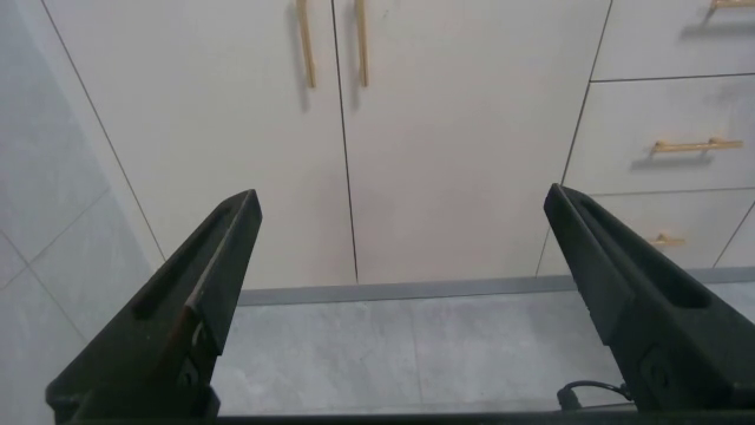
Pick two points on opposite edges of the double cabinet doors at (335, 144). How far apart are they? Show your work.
Actual span: about 77.4 cm
Edges: (112, 144), (569, 144)
Span in pixels = 569 - 112 = 457 px
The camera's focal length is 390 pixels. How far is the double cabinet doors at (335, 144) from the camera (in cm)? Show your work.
Depth = focal length * actual span / span in pixels = 390 * 77.4 / 457 = 66.1 cm
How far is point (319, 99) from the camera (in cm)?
60.1
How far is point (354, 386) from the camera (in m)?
0.806
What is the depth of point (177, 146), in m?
0.631
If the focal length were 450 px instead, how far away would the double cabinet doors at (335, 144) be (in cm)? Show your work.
Depth = focal length * actual span / span in pixels = 450 * 77.4 / 457 = 76.2 cm
